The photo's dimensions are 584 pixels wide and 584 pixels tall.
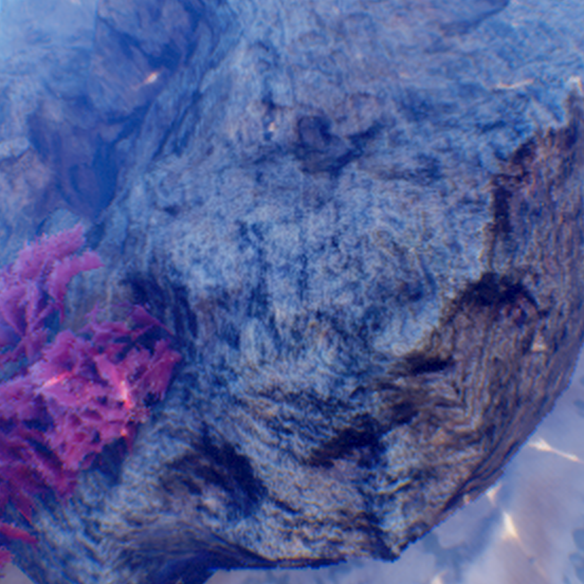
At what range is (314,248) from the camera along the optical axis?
4343 mm

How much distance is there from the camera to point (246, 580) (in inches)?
209

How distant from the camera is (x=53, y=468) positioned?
184 inches

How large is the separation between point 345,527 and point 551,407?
9.57 ft

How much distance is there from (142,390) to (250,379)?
975mm

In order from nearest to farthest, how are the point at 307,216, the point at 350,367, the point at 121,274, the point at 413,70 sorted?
the point at 350,367 < the point at 307,216 < the point at 121,274 < the point at 413,70

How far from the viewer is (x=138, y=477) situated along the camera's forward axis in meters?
4.62

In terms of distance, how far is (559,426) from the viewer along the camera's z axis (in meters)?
6.15

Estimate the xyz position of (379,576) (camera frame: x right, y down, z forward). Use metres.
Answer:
(0.66, 2.12, 5.29)

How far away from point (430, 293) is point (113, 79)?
5788 mm

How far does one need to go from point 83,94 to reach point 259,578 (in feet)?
20.2

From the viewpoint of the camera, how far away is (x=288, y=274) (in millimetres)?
4348

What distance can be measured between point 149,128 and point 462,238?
4.31 m

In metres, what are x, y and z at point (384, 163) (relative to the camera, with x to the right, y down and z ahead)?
(0.65, -0.92, 4.74)

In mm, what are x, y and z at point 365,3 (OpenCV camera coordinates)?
(696, -2764, 6245)

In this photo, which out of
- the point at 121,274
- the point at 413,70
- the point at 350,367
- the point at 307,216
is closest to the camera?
the point at 350,367

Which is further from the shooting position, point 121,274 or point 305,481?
point 121,274

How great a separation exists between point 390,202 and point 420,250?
1.28 ft

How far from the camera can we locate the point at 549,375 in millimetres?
4915

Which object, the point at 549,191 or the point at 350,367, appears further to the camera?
the point at 549,191

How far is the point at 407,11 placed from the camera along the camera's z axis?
6141 millimetres

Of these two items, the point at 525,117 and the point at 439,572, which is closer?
the point at 525,117

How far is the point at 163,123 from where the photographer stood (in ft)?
22.8
